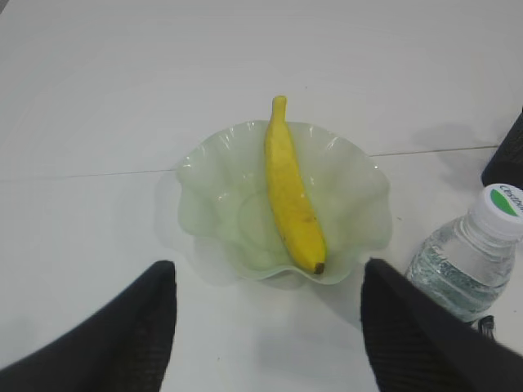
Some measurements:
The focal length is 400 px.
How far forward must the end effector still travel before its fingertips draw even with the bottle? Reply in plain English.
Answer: Roughly 12 cm ahead of the tips.
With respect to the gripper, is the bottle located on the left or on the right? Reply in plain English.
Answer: I'm going with right.
